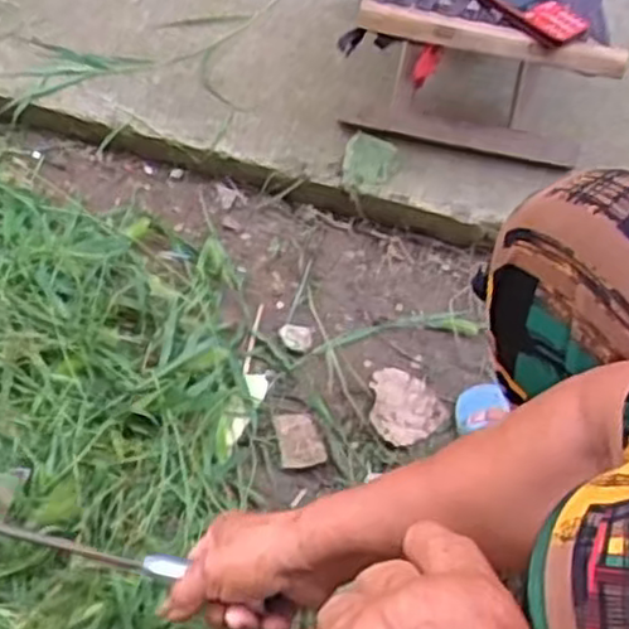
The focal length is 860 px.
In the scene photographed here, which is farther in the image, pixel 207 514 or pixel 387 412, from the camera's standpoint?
pixel 387 412

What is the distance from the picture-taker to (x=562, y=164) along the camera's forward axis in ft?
3.254

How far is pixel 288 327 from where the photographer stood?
2.965ft

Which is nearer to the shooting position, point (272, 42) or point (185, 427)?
point (185, 427)

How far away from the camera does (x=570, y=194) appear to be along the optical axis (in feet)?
1.571

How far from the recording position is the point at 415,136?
3.262ft

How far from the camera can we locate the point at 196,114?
100.1cm

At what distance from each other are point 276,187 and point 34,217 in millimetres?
271

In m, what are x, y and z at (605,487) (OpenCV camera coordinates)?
(0.110, 0.065, 0.332)

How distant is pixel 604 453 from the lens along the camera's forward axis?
1.406 ft

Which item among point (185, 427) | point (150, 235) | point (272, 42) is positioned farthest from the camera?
point (272, 42)

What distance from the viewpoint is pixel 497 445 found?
18.60 inches

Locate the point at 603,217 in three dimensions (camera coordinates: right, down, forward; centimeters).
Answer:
(15.7, -5.3, 46.6)

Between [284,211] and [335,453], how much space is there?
11.67 inches

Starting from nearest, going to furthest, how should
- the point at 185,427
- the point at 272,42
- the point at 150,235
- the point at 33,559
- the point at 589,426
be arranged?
the point at 589,426, the point at 33,559, the point at 185,427, the point at 150,235, the point at 272,42

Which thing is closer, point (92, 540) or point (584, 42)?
point (92, 540)

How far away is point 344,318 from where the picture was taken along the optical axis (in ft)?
3.009

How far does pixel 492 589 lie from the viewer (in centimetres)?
29.6

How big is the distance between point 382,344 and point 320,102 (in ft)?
1.031

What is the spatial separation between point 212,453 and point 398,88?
47.1 cm

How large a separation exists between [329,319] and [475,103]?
0.376 meters

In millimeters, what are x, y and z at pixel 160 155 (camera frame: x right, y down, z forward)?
(-182, -188, 1000)

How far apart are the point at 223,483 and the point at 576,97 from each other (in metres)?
0.661
